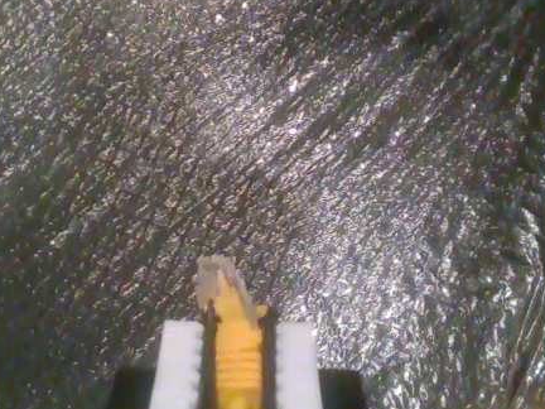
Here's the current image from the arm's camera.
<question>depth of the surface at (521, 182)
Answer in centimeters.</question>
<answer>Close to 36.1 centimeters.</answer>
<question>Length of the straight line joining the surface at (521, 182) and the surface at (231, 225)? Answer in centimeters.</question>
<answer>About 13.6 centimeters apart.</answer>
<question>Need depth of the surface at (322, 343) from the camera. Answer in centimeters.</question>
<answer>It's 35.9 centimeters away.</answer>
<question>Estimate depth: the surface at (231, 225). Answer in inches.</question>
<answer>That's 13.9 inches.</answer>
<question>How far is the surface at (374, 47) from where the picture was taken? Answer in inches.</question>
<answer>14.0 inches or so.</answer>
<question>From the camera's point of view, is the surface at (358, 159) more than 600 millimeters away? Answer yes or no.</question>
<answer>no</answer>
